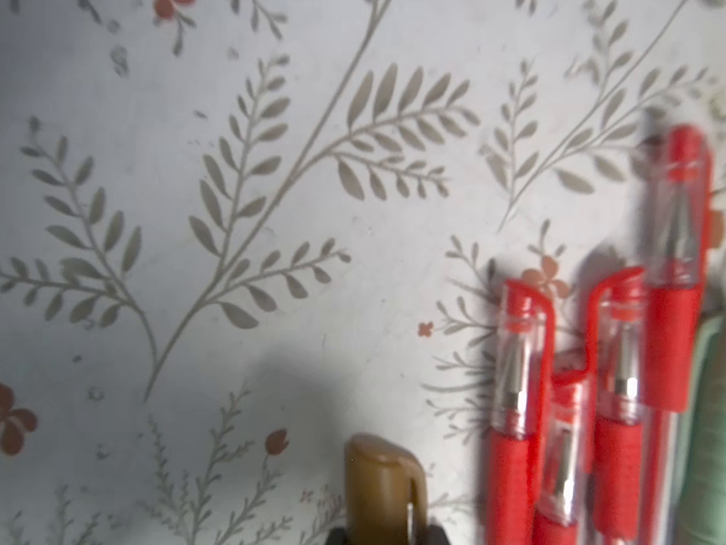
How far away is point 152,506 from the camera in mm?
111

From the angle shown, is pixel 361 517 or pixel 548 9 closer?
pixel 361 517

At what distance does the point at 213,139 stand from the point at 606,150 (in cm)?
9.7

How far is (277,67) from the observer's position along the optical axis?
0.353 feet

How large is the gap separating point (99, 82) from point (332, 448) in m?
0.100

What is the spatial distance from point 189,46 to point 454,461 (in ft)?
0.382

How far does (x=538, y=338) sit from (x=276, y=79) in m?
0.085

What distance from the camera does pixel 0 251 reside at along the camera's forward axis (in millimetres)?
108

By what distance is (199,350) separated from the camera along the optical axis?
0.361ft

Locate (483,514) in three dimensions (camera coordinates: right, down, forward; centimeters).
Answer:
(3.3, 6.2, 11.2)

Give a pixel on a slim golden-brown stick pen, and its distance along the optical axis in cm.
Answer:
(376, 473), 7.7 cm

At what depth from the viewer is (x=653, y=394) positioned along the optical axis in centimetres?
10.3

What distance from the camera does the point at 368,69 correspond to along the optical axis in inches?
4.24

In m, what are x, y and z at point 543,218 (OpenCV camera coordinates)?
(0.046, -0.013, 0.109)

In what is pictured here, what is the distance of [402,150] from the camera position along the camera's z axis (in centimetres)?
10.9

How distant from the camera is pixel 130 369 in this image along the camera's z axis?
0.110m

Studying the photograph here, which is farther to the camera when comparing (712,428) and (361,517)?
(712,428)
